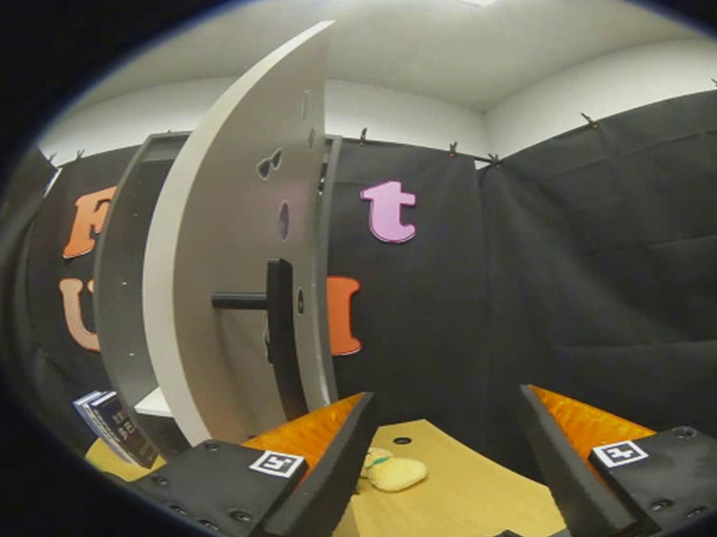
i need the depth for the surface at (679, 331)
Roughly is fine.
0.48 metres
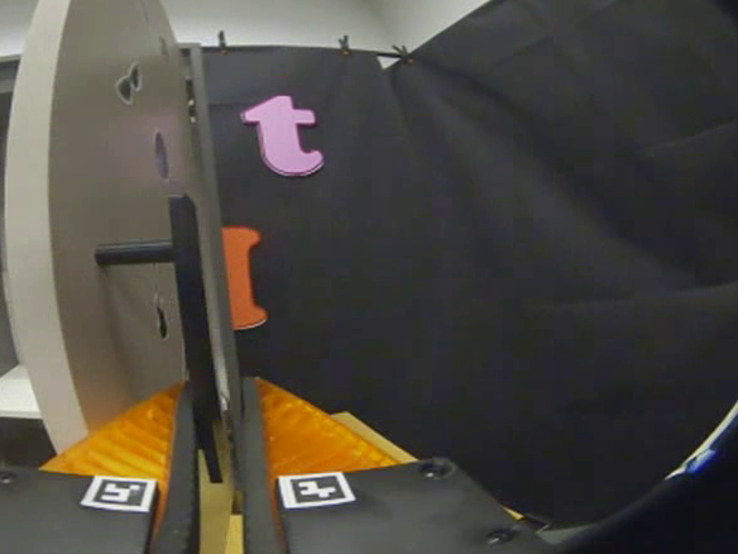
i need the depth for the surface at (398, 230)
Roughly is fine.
1.16 metres
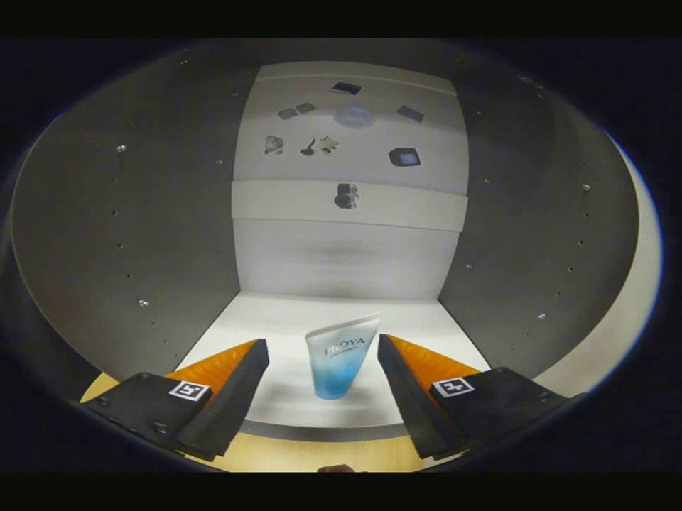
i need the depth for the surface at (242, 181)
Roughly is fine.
0.33 metres
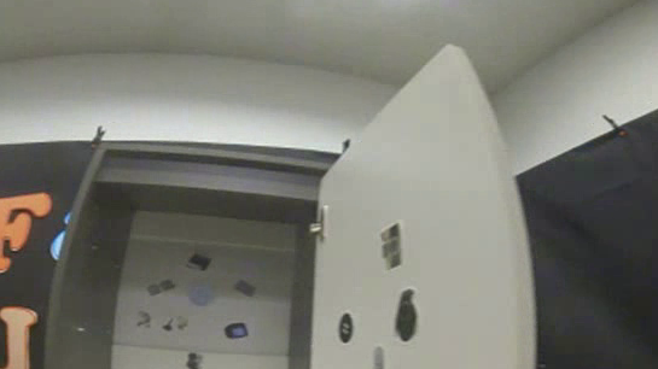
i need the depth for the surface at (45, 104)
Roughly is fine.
1.88 metres
